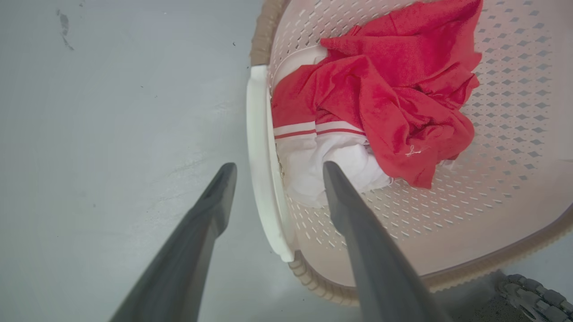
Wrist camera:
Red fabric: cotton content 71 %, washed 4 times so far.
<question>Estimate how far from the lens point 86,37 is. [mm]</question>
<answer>264</answer>
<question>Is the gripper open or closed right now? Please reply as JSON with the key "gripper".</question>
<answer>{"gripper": "open"}</answer>
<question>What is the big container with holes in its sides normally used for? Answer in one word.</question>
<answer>Laundry</answer>
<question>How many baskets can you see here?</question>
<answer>There is one basket.</answer>
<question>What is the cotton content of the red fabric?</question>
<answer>The red fabric's cotton content is 71 %.</answer>
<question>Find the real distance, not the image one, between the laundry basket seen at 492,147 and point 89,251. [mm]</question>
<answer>543</answer>
